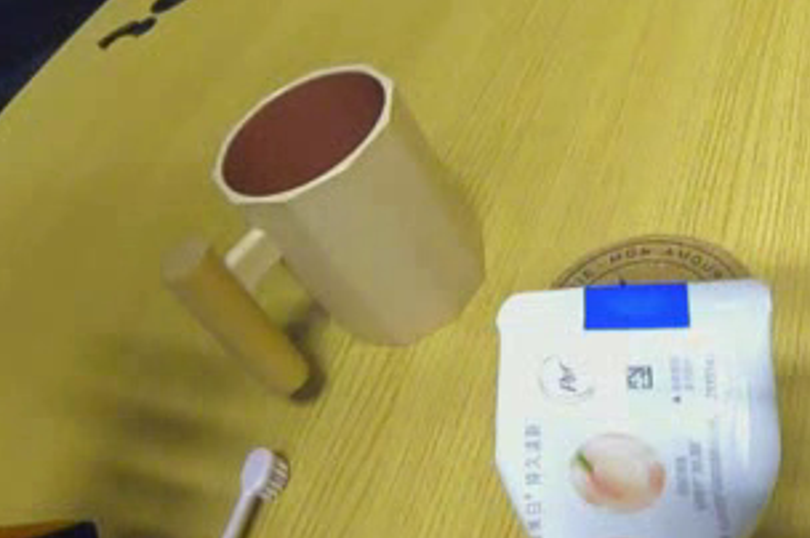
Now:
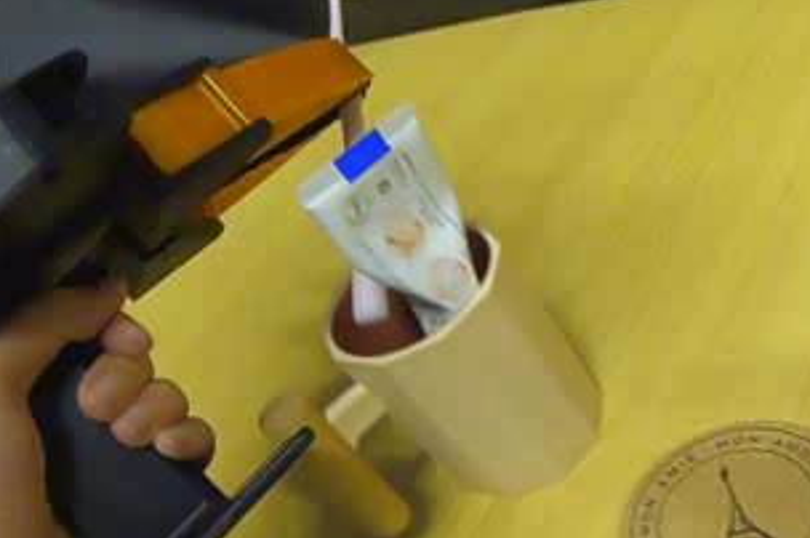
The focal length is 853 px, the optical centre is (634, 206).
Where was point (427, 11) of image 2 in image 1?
out of view
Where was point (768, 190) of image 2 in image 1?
[625, 43]
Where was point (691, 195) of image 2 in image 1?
[550, 52]
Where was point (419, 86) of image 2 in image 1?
out of view
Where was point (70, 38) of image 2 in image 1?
out of view
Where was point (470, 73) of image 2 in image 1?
out of view
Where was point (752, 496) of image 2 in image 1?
hidden
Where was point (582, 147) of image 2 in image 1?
[434, 17]
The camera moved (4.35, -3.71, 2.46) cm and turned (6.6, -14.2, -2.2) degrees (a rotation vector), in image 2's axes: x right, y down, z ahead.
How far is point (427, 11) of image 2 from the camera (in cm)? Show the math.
Same point in image 1: out of view, so can't triangulate
Depth ≈ 78.4 cm
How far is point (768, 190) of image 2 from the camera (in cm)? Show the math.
Same point in image 1: (625, 43)
Lens distortion: too large to triangulate
Depth ≈ 43.2 cm
